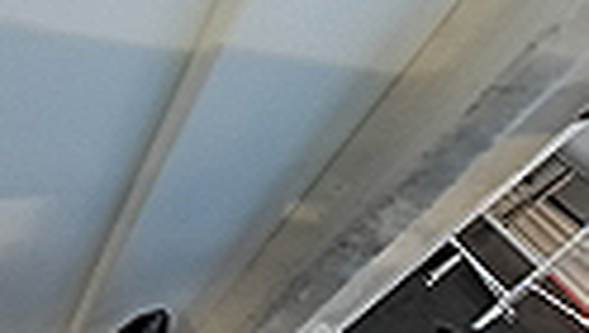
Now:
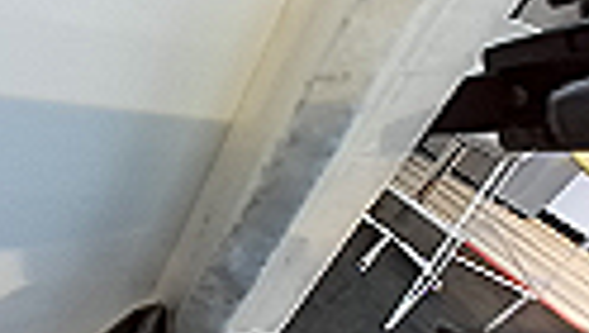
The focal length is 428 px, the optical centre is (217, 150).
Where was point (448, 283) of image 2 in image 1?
[523, 314]
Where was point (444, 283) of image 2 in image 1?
[518, 313]
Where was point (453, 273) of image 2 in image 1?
[531, 305]
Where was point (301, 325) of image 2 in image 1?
out of view
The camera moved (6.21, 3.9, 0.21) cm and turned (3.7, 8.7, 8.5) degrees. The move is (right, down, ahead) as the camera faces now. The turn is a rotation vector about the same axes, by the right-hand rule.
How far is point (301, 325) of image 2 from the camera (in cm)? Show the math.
Same point in image 1: out of view, so can't triangulate
Depth ≈ 144.1 cm
